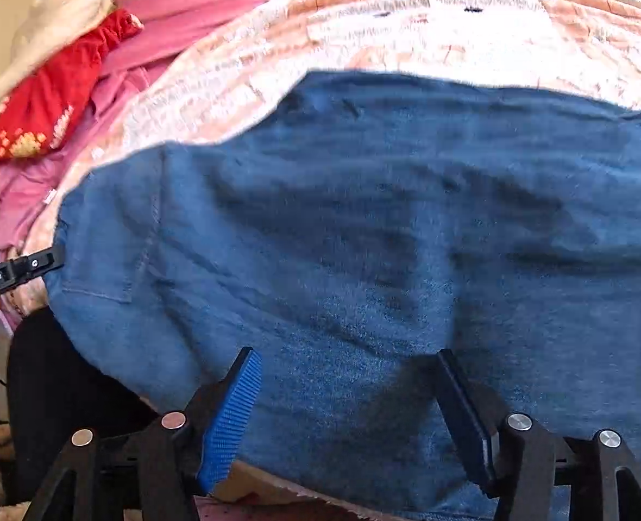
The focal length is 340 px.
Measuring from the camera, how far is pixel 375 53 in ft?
0.850

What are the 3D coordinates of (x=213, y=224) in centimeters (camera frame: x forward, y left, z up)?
(17.4, 5.8, 2.0)

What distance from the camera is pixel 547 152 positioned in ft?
0.395

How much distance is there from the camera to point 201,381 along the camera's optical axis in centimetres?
15.1

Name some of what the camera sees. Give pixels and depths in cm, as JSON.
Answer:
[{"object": "pants", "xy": [403, 240], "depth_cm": 13.1}, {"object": "bedspread", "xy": [511, 23], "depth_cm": 23.5}]

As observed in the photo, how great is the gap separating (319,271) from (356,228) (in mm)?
25

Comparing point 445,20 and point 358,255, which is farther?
point 445,20

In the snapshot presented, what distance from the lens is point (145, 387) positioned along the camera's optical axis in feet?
0.527

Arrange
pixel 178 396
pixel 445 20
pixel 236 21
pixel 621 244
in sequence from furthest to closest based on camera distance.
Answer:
pixel 236 21
pixel 445 20
pixel 178 396
pixel 621 244

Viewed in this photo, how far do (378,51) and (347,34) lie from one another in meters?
0.077

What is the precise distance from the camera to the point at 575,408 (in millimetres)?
80

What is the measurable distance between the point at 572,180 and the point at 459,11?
0.309m

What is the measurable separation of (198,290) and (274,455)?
0.308ft

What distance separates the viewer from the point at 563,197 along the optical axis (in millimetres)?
110

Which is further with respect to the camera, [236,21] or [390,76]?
[236,21]

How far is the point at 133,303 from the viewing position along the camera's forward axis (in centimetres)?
18.4

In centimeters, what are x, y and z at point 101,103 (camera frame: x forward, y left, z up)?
(49.4, 43.2, 30.7)

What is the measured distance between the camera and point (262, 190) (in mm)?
173
